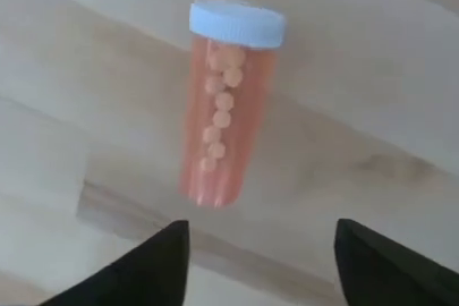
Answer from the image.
Teleop check — nudging the hand 0.3 in forward, would it still be short of the orange medicine bottle at (226, 103)? (yes/no)
yes
L/R offset to the orange medicine bottle at (226, 103) from the tips?
I'd say 0.4 in to the left.
How far should the fingers shift up or down, in the wrist frame, to be in line with the orange medicine bottle at (226, 103)?
Just 1.4 in up.
